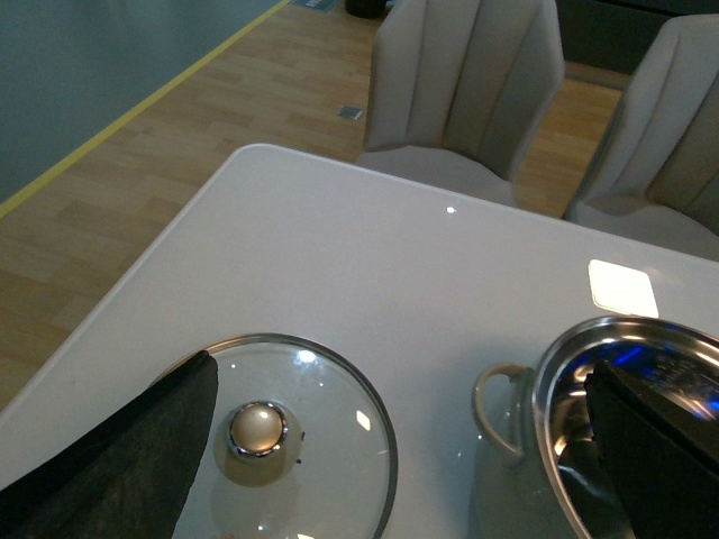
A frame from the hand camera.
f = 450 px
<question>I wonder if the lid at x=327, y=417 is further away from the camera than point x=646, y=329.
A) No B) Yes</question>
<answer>B</answer>
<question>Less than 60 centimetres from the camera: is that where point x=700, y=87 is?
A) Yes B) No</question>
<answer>B</answer>
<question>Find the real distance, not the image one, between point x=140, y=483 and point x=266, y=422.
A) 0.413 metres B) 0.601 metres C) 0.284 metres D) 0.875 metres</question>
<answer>C</answer>
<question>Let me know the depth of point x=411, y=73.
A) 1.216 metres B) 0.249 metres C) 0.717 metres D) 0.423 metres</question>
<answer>A</answer>
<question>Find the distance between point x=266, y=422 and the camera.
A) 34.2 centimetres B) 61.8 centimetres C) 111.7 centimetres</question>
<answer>A</answer>
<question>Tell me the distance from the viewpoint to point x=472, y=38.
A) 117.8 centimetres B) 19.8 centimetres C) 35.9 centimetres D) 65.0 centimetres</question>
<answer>A</answer>
